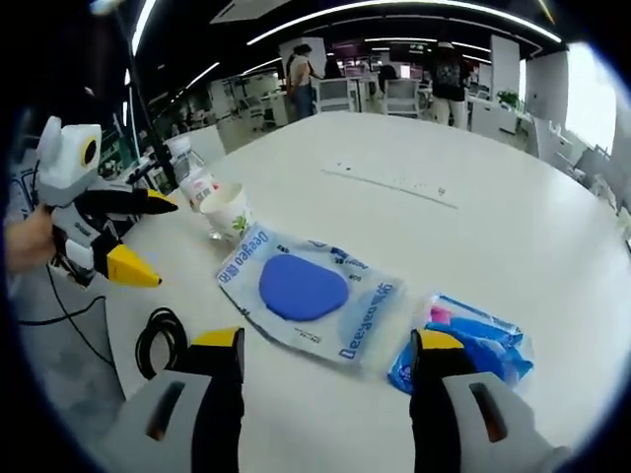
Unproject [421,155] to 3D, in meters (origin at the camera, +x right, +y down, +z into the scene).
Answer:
(0.239, -0.212, 0.449)

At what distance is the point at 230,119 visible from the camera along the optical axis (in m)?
4.306

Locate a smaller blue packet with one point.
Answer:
[489, 354]

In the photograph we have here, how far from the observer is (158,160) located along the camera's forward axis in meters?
0.521

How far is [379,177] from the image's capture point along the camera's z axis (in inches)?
15.27

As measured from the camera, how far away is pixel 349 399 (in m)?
0.143

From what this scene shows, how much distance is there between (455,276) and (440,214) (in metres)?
0.118

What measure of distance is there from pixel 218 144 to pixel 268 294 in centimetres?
209.8

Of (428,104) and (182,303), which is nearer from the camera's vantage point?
(182,303)

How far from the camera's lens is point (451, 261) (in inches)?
9.02

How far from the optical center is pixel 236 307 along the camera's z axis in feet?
0.743

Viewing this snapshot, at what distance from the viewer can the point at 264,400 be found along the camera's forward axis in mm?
148

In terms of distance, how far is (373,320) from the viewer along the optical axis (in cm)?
17.2

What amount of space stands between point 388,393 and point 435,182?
36.5 cm

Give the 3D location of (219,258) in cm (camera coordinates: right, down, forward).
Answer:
(-16.2, 2.8, 29.0)

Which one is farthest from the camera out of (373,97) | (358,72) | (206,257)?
(373,97)

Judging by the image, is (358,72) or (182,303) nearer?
(182,303)

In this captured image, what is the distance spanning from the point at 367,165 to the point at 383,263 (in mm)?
273
